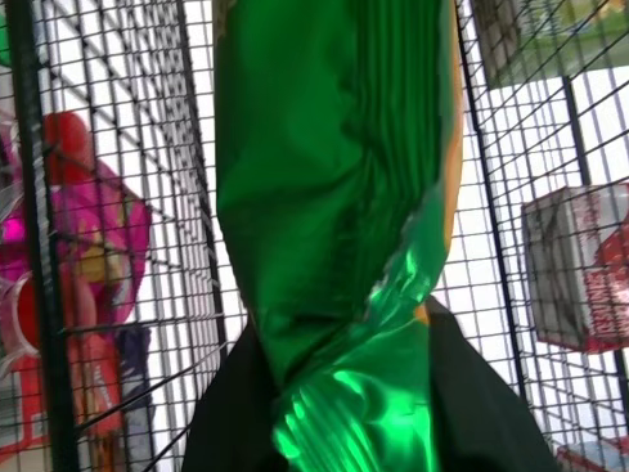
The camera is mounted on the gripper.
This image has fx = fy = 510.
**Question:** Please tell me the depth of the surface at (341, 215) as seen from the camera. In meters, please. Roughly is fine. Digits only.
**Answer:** 0.06

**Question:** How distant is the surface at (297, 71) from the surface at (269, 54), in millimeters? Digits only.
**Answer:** 5

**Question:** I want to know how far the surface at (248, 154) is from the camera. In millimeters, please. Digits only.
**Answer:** 66

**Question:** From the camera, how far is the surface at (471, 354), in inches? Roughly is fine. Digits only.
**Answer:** 3

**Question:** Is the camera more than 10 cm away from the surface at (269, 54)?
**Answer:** no

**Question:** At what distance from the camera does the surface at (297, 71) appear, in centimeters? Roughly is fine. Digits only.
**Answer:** 7

